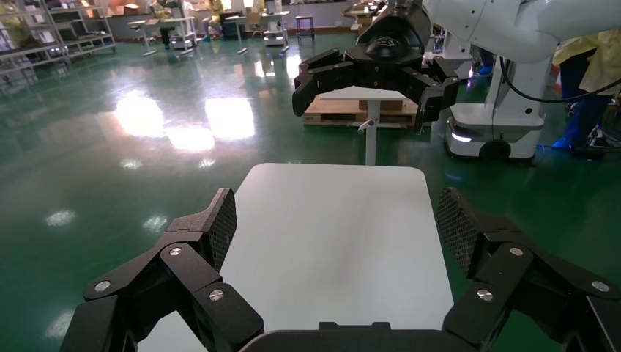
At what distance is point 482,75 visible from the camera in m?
3.360

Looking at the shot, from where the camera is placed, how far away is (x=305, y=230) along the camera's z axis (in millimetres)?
776

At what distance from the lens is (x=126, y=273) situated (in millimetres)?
98

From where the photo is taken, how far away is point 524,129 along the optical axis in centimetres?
180.4

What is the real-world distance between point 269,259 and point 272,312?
130 mm

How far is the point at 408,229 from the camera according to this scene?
30.82 inches

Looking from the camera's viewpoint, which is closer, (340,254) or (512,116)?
(340,254)

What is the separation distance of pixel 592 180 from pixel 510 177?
1.593 feet

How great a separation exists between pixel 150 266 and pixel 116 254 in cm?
180.6

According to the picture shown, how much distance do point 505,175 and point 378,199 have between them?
1.350 m

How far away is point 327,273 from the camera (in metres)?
0.675

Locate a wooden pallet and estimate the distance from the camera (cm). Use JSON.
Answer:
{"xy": [352, 111], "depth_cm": 252.6}

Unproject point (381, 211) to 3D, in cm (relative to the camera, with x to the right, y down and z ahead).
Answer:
(18.3, 8.3, 83.8)

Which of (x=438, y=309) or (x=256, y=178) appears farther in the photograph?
(x=256, y=178)

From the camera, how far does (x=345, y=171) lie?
99.3 centimetres

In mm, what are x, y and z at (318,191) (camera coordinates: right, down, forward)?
(21, 34, 905)

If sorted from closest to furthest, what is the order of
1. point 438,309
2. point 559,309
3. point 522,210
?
1. point 559,309
2. point 438,309
3. point 522,210

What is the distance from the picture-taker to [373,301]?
62.2 centimetres
